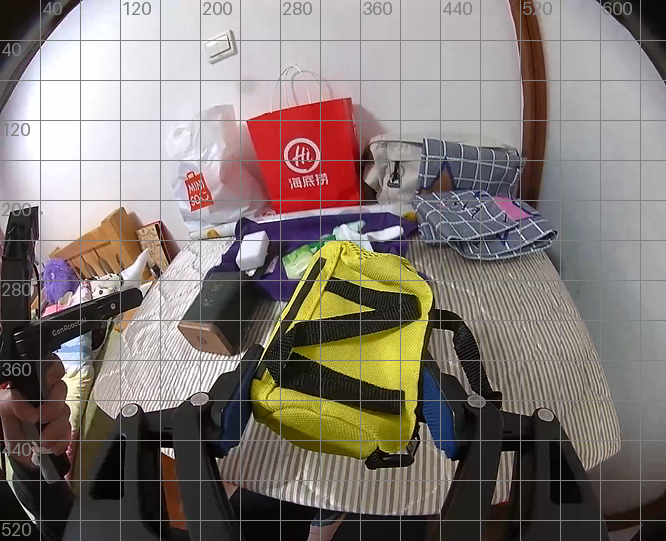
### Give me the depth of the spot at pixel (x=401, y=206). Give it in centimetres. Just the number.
51.8

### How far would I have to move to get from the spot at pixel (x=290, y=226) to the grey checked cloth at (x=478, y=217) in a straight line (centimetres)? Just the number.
39.5

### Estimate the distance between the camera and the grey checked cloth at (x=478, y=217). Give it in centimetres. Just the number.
43.4

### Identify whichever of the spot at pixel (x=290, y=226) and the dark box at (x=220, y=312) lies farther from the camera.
spot at pixel (x=290, y=226)

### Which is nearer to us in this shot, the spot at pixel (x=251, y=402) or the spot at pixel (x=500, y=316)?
spot at pixel (x=251, y=402)

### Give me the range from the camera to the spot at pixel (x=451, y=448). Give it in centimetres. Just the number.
6.1

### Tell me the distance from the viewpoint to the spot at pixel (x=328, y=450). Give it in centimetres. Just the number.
9.0

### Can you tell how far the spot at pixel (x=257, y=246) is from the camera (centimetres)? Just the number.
47.0

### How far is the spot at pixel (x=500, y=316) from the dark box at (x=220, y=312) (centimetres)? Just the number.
40.1

